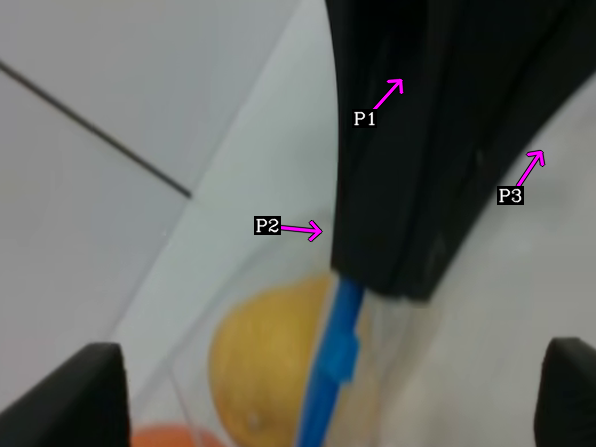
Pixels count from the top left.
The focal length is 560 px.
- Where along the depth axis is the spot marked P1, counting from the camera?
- 13.0 centimeters.
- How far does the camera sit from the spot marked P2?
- 38.2 centimeters.
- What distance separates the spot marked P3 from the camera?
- 28.3 centimeters.
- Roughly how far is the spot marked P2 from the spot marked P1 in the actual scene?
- 25.5 centimeters.
